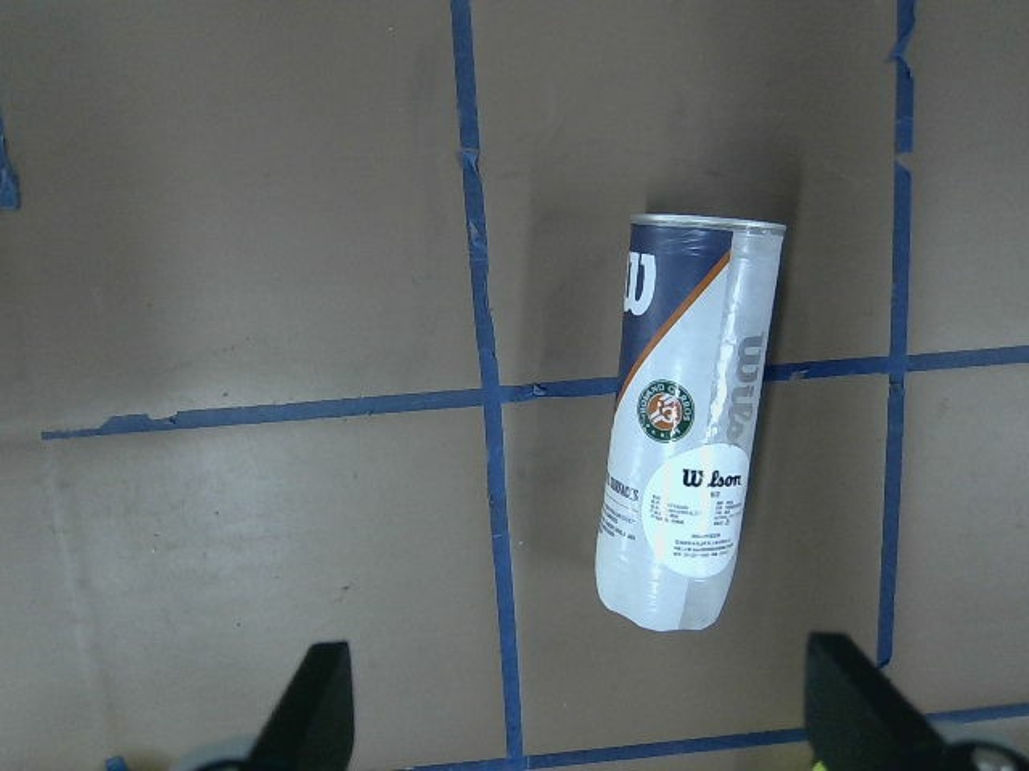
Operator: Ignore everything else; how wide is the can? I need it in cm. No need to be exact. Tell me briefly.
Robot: Somewhere near 7 centimeters.
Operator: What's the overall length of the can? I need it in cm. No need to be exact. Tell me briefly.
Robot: around 21 centimeters
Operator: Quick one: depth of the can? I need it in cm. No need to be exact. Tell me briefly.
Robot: Roughly 35 centimeters.
